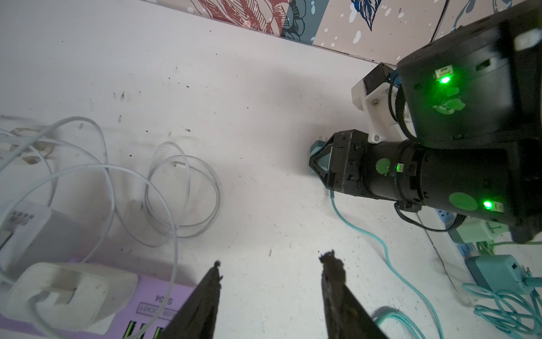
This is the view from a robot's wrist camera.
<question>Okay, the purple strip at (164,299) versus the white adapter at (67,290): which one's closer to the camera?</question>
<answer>the white adapter</answer>
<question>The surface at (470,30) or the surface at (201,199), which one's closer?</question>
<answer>the surface at (470,30)</answer>
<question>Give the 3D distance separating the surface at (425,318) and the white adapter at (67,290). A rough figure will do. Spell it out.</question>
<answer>thirty-nine centimetres</answer>
